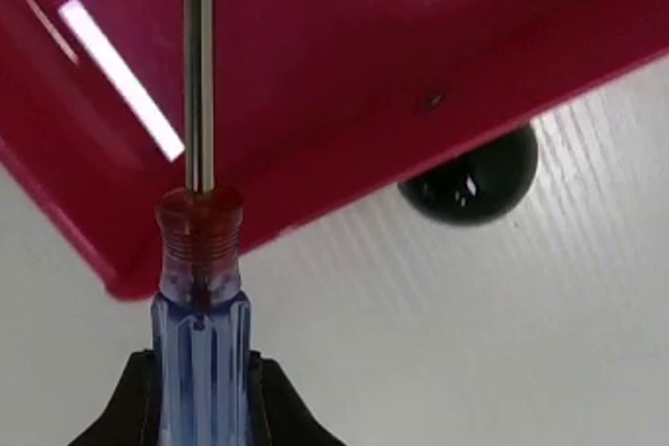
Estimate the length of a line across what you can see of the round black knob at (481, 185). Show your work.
Real size ≈ 2.6 cm
Edge pixels: (424, 212), (537, 160)
Size in pixels = √((537 - 424)² + (212 - 160)²) = 124 px
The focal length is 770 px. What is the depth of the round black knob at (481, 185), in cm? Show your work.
Depth = focal length × real size / size in pixels = 770 × 2.6 / 124 = 16.1 cm
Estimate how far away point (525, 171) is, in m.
0.165
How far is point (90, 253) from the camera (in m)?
0.183
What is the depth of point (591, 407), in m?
0.230
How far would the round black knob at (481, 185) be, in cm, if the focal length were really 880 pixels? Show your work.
Depth = focal length × real size / size in pixels = 880 × 2.6 / 124 = 18.5 cm
